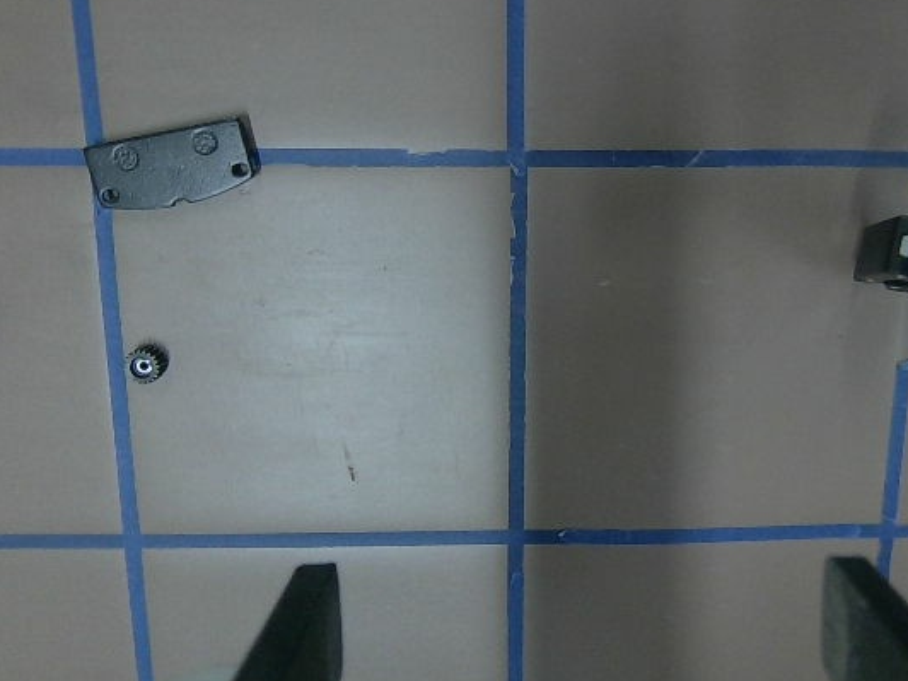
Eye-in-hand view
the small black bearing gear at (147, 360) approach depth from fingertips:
30.6 cm.
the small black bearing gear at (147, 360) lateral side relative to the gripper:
Left.
